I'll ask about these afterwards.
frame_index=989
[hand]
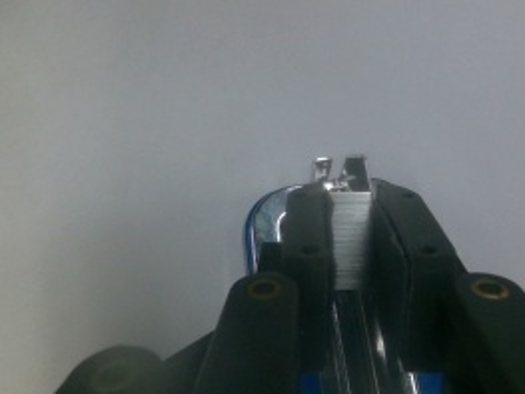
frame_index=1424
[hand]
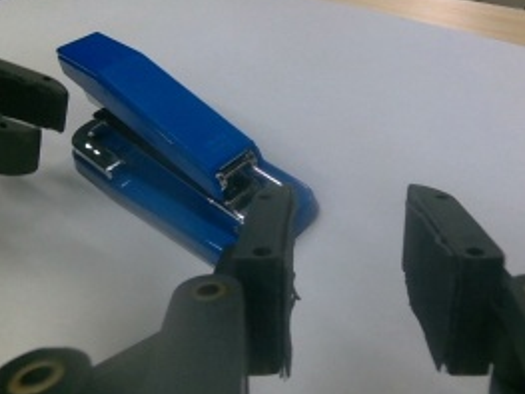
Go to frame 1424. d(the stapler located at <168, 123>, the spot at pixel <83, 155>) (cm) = 6.8
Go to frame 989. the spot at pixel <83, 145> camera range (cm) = 17.0
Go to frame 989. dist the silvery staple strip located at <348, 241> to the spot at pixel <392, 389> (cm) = 3.1
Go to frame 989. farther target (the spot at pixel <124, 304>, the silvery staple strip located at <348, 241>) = spot at pixel <124, 304>
